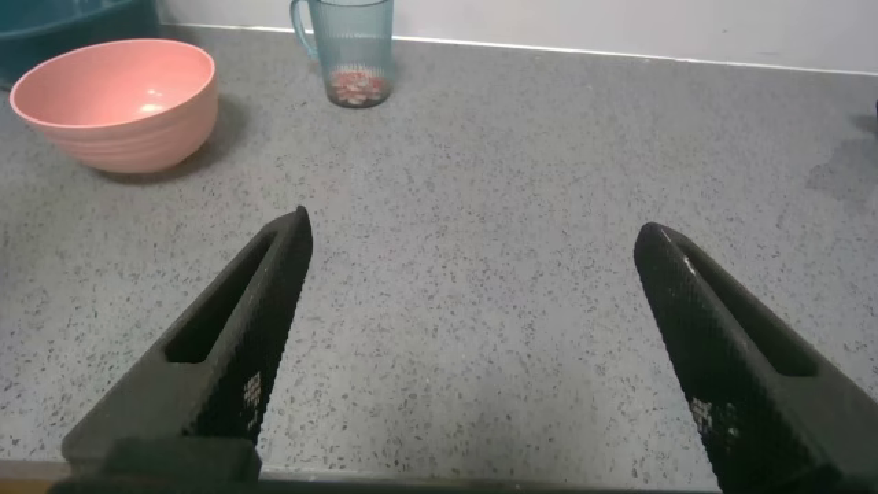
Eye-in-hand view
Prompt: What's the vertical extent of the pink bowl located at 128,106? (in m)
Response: approximately 0.073 meters

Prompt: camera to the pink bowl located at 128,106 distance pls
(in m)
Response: approximately 0.413 meters

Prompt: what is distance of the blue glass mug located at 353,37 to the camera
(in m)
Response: approximately 0.423 meters

